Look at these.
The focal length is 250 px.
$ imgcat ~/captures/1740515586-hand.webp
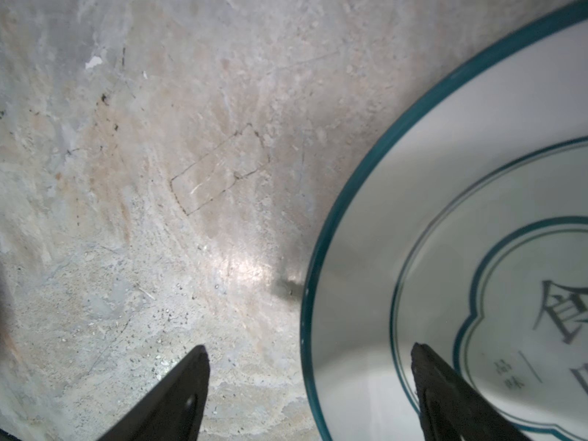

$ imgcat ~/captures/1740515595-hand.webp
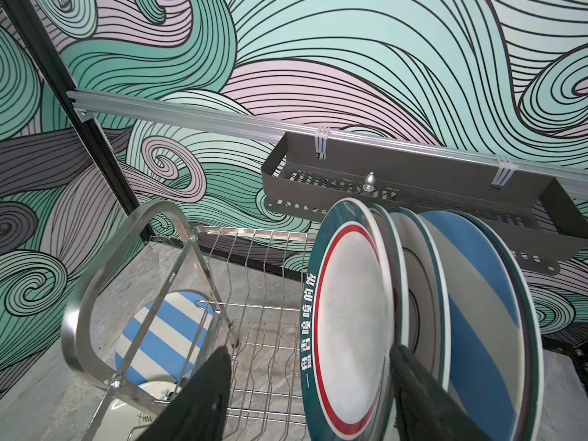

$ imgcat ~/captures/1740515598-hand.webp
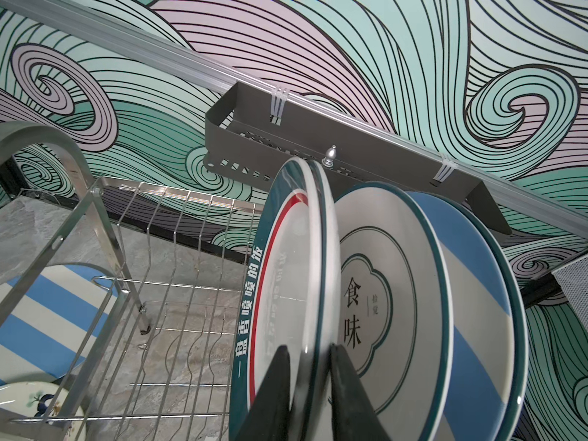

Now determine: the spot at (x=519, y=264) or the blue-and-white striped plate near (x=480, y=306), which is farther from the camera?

the spot at (x=519, y=264)

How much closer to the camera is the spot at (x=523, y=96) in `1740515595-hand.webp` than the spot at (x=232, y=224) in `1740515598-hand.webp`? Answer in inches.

11.5in

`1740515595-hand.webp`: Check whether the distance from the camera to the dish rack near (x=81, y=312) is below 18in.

yes

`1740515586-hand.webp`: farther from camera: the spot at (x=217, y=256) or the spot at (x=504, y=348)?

the spot at (x=217, y=256)

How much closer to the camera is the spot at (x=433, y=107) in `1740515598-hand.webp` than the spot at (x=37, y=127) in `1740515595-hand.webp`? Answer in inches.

6.7in

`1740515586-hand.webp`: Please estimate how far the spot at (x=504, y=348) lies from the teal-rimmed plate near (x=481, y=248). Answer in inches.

1.6in

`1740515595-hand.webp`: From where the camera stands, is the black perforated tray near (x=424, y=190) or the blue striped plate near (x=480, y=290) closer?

the blue striped plate

